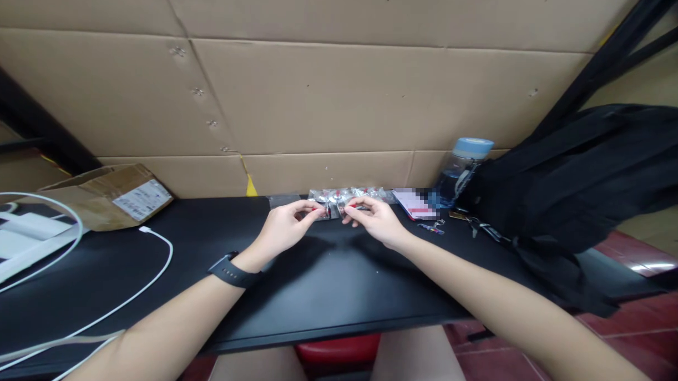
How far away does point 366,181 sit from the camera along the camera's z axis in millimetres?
541

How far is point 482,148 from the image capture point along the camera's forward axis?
36.4 cm

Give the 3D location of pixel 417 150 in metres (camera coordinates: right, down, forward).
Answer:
(0.222, -0.150, 0.477)

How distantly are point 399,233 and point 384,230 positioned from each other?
26mm

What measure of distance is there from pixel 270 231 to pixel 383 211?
7.55 inches

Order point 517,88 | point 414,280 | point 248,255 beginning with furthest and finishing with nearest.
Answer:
point 517,88
point 414,280
point 248,255

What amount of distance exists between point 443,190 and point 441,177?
0.172 ft

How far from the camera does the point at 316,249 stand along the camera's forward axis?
0.36 meters

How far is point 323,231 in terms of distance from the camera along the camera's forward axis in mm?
411

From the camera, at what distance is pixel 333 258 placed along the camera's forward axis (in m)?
0.34

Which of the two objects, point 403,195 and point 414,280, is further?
point 403,195

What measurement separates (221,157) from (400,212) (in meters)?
0.50

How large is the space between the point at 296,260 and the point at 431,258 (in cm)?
23.8

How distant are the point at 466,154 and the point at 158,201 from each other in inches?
30.41

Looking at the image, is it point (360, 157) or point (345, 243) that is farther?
point (360, 157)

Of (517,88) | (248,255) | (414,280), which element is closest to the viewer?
(248,255)

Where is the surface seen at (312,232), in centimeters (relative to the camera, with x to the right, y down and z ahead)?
(-6.0, 12.6, 41.0)

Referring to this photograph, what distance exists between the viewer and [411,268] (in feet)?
1.07

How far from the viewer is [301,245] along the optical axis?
14.84 inches

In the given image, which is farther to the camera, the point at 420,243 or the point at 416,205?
the point at 416,205

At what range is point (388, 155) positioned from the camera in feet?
1.57

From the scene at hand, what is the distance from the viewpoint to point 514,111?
0.40 meters

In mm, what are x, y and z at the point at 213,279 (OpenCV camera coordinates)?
(-160, 149, 237)
